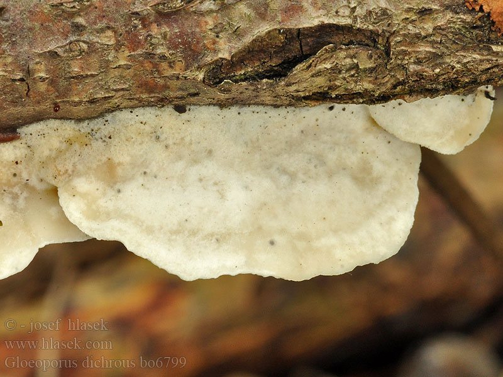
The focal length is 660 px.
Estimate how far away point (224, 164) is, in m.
0.069
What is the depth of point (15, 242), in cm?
6.8
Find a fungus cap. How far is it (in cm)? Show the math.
Location: (438, 119)
Opposite edges: (378, 123), (490, 115)
Apparent span = sqrt((490 - 378)^2 + (123 - 115)^2) = 112 px
Physical span ≈ 1.2 cm
Distance from the camera = focal length * physical span / apparent span = 660 * 1.2 / 112 = 7.1 cm
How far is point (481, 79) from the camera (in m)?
0.064
